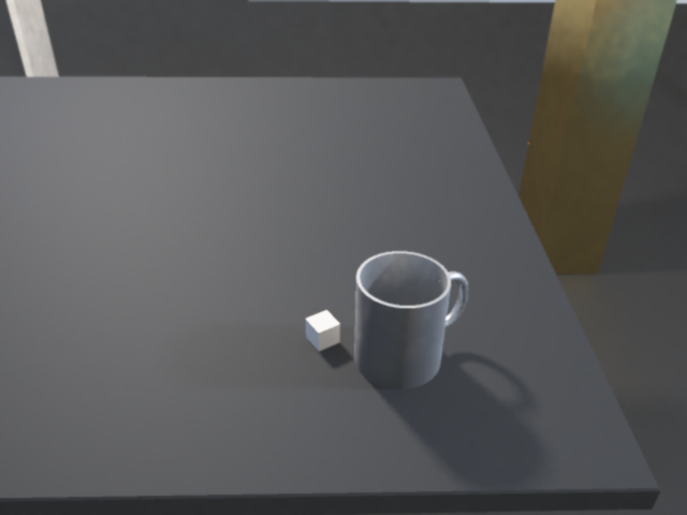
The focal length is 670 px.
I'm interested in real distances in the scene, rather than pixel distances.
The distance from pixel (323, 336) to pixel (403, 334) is 110 millimeters.
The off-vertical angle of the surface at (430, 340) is 0 degrees.
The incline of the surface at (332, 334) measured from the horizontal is 89 degrees.
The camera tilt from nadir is 55 degrees.
